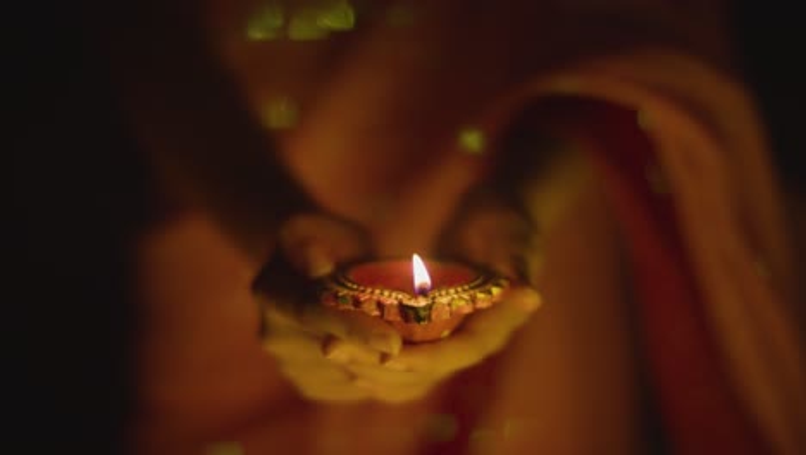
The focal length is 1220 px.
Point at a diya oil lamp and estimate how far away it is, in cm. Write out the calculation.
Position in the image: (414, 293)
Endpoints: (322, 292), (500, 297)
Size in pixels = √((500 − 322)² + (297 − 292)²) = 178 px
Real size ≈ 8.0 cm
Distance = focal length × real size ÷ size in pixels = 1220 × 8.0 ÷ 178 = 54.8 cm
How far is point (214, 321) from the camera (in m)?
0.73
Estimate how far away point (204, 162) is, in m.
0.73
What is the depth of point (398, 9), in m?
0.76
